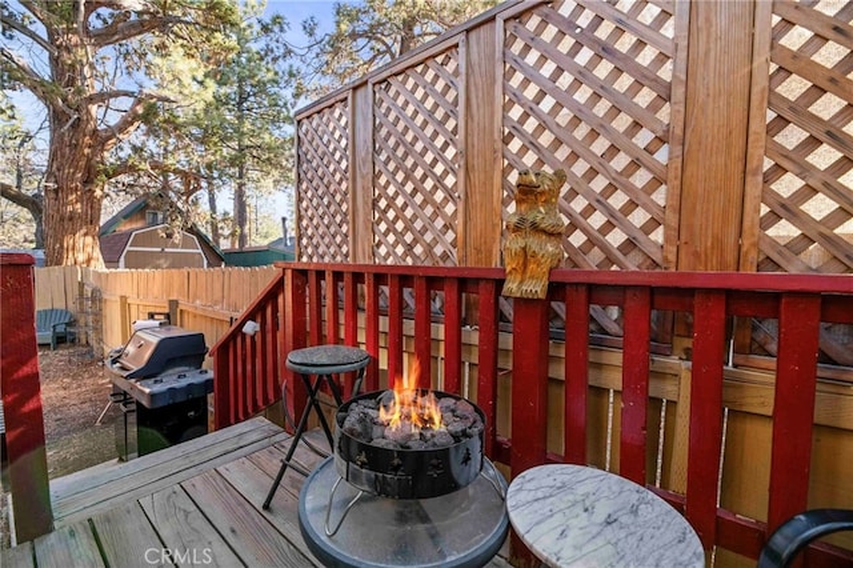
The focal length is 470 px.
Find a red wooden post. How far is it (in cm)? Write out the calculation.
Position in the image: (704, 414)
Endpoints: (704, 547), (709, 291)
Size in the image = √((709 − 704)² + (547 − 291)²) = 256 px
True size ≈ 75.0 cm
Distance from the camera = focal length × true size / size in the image = 470 × 75.0 / 256 = 137.7 cm
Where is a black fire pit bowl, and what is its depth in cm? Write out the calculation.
Position in the image: (408, 462)
Endpoints: (335, 458), (481, 464)
Size in the image = √((481 − 335)² + (464 − 458)²) = 146 px
True size ≈ 41.1 cm
Distance from the camera = focal length × true size / size in the image = 470 × 41.1 / 146 = 132.3 cm
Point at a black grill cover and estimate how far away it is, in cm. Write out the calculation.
Position in the image: (159, 352)
Endpoints: (109, 363), (203, 343)
Size in the image = √((203 − 109)² + (363 − 343)²) = 96 px
True size ≈ 61.8 cm
Distance from the camera = focal length × true size / size in the image = 470 × 61.8 / 96 = 302.6 cm
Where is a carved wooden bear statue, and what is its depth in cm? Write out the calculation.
Position in the image: (533, 235)
Endpoints: (524, 296), (543, 172)
Size in the image = √((543 − 524)² + (296 − 172)²) = 125 px
True size ≈ 42.6 cm
Distance from the camera = focal length × true size / size in the image = 470 × 42.6 / 125 = 160.2 cm
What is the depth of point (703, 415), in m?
1.365
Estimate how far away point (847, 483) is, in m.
1.349
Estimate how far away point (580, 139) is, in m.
1.793
